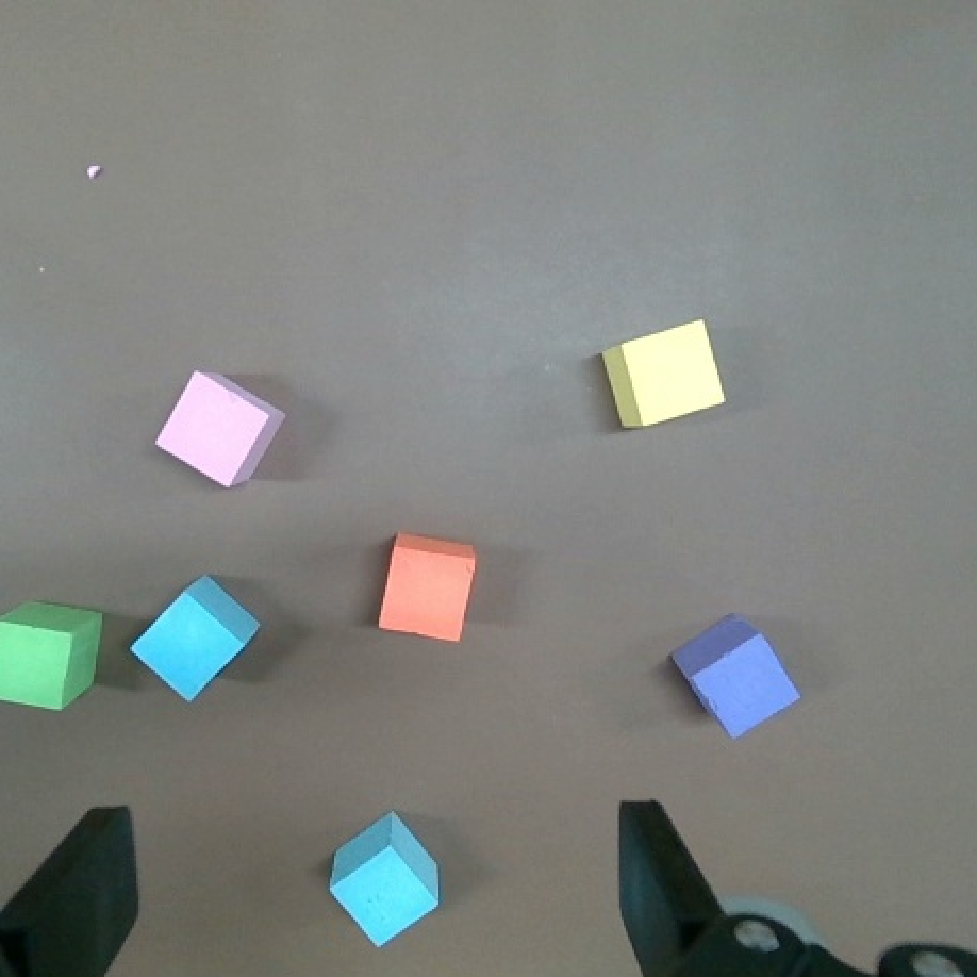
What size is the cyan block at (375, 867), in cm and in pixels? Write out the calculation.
Real size ≈ 7.8 cm
Opposite edges: (354, 837), (413, 920)
Size in the image = √((413 − 354)² + (920 − 837)²) = 102 px
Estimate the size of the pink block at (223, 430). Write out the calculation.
Real size ≈ 6.7 cm
Opposite edges: (178, 403), (262, 454)
Size in the image = √((262 − 178)² + (454 − 403)²) = 98 px
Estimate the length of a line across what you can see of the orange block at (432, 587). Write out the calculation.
Real size ≈ 5.7 cm
Opposite edges: (388, 580), (468, 594)
Size in the image = √((468 − 388)² + (594 − 580)²) = 81 px
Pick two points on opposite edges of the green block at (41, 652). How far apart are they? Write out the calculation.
Real size ≈ 7.6 cm
Opposite edges: (33, 706), (50, 605)
Size in the image = √((50 − 33)² + (706 − 605)²) = 102 px
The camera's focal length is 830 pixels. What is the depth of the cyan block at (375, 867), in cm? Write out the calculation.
Distance from the camera = focal length × real size / size in the image = 830 × 7.8 / 102 = 63.5 cm
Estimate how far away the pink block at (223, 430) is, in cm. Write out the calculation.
Distance from the camera = focal length × real size / size in the image = 830 × 6.7 / 98 = 56.7 cm
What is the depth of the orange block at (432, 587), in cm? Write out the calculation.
Distance from the camera = focal length × real size / size in the image = 830 × 5.7 / 81 = 58.4 cm
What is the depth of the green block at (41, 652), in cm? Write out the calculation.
Distance from the camera = focal length × real size / size in the image = 830 × 7.6 / 102 = 61.8 cm
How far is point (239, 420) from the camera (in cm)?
57.0
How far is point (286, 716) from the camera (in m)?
0.663
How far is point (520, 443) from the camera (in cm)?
63.5
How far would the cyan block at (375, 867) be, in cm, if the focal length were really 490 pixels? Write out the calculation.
Distance from the camera = focal length × real size / size in the image = 490 × 7.8 / 102 = 37.5 cm
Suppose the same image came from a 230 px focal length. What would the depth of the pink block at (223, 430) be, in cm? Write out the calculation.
Distance from the camera = focal length × real size / size in the image = 230 × 6.7 / 98 = 15.7 cm
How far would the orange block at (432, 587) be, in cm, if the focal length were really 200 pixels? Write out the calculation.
Distance from the camera = focal length × real size / size in the image = 200 × 5.7 / 81 = 14.1 cm
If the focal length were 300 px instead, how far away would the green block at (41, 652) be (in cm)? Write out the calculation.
Distance from the camera = focal length × real size / size in the image = 300 × 7.6 / 102 = 22.4 cm
